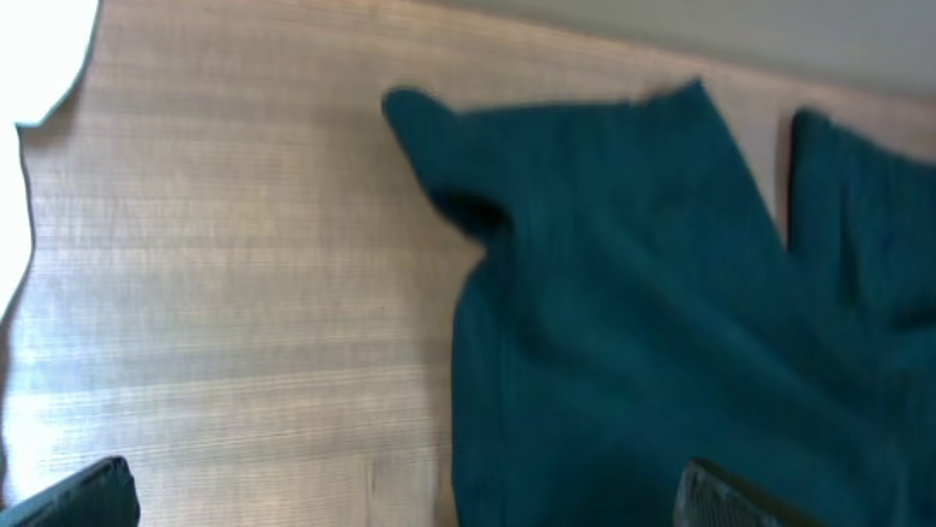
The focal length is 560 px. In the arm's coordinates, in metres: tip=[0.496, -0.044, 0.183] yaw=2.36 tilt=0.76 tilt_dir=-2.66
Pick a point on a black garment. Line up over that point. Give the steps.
Black garment: at (668, 343)
Going straight down, the gripper lands at: (298, 451)
Error right in the picture: about 0.224 m
Error up in the picture: about 0.064 m
Picture right, in the arm's axes = (cos(yaw), sin(yaw)) = (cos(2.36), sin(2.36)) = (-0.710, 0.704)
Picture up, in the arm's axes = (-sin(yaw), cos(yaw)) = (-0.704, -0.710)
Move = error right * picture right + error up * picture up = 0.224 * (-0.710, 0.704) + 0.064 * (-0.704, -0.710) = (-0.204, 0.112) m
Goal = tip + move = (0.496, -0.044) + (-0.204, 0.112) = (0.292, 0.068) m
Distance to move = sqrt((-0.204)^2 + 0.112^2) = 0.233 m
Lined up before moving (within 0.02 m)? 0.233 >= 0.02, so no
